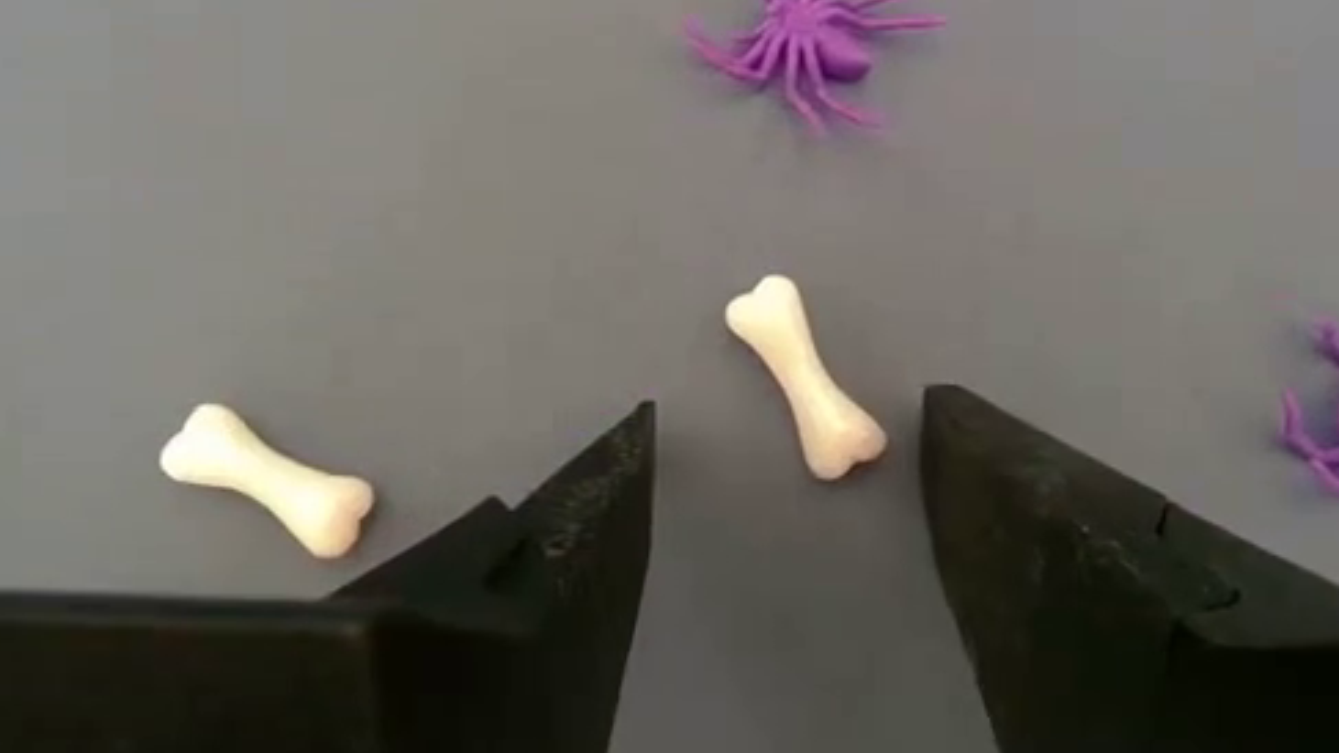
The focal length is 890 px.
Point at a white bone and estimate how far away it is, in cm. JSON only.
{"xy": [804, 375], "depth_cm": 10.7}
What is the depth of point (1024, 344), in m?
0.112
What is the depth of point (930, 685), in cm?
10.0
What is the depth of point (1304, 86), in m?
0.122
